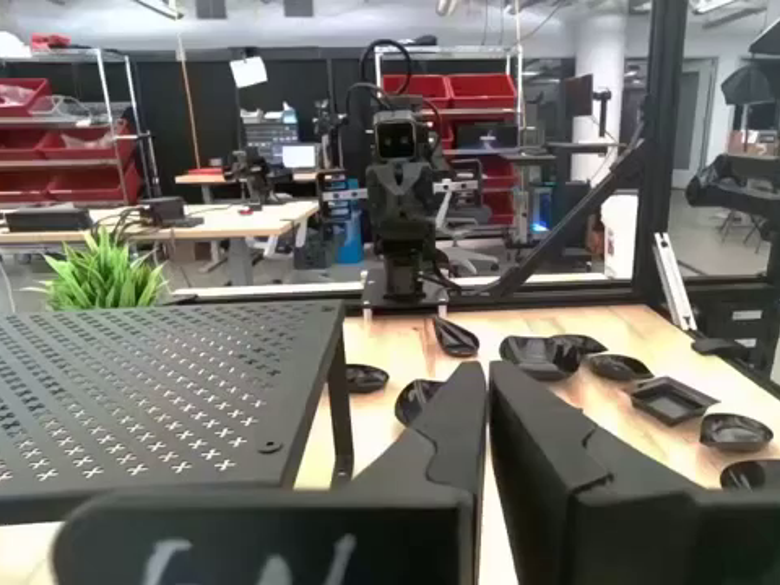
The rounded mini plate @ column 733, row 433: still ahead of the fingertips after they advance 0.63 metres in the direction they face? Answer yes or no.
no
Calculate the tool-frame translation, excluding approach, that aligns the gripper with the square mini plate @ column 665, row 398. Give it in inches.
right: 8.0 inches and down: 8.1 inches
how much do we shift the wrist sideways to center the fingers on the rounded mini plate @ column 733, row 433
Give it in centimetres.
right: 23.0 centimetres
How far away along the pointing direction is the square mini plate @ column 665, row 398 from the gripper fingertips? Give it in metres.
0.340 metres
